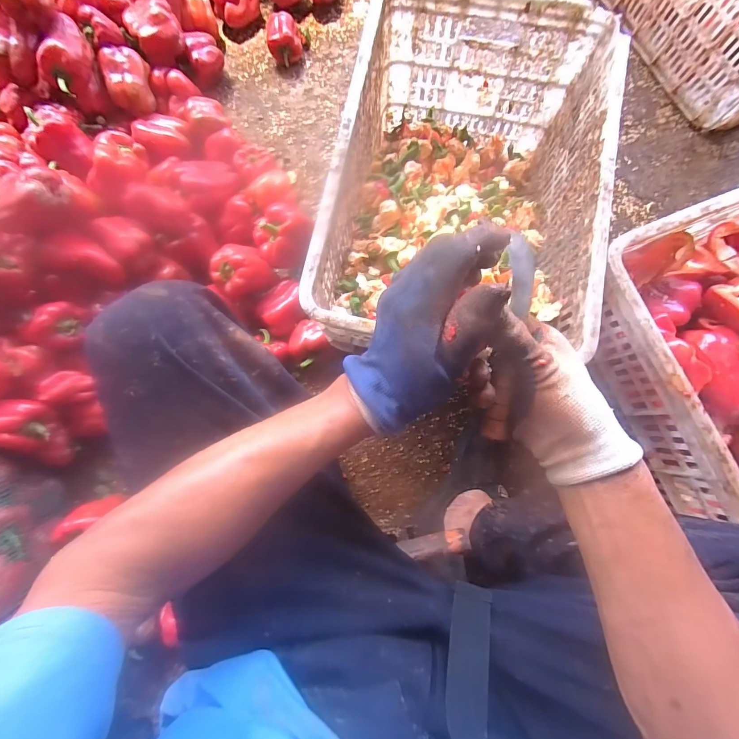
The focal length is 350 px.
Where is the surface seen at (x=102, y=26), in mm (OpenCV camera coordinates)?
(-516, -664, 662)

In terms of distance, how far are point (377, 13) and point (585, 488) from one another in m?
0.641

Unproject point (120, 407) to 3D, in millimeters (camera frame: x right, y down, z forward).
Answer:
(-203, 31, 287)

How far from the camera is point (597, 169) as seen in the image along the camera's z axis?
0.454 meters

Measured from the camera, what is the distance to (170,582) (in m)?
0.261

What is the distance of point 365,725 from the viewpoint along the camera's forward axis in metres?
0.265

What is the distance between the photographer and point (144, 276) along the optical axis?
2.161 ft

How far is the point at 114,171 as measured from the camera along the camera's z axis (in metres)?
0.631

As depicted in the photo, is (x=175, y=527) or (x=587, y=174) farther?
(x=587, y=174)

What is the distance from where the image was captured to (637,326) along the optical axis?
0.430 m

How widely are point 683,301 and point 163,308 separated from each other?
0.605 meters

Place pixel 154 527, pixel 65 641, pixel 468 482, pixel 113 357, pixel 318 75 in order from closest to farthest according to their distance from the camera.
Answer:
pixel 65 641, pixel 154 527, pixel 113 357, pixel 468 482, pixel 318 75

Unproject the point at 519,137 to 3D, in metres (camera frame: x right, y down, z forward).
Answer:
(0.296, -0.456, 0.690)

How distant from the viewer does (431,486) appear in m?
0.673

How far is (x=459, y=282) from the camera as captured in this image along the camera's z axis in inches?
9.55

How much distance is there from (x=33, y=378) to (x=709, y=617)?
3.176ft

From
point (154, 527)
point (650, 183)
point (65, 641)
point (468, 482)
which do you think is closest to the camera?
point (65, 641)

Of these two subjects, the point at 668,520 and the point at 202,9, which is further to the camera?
the point at 202,9

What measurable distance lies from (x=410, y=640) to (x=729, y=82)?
104.9cm

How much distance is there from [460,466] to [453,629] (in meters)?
0.313

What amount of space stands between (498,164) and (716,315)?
44.2cm

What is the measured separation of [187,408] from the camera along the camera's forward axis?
29.5 centimetres

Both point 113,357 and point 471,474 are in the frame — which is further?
point 471,474
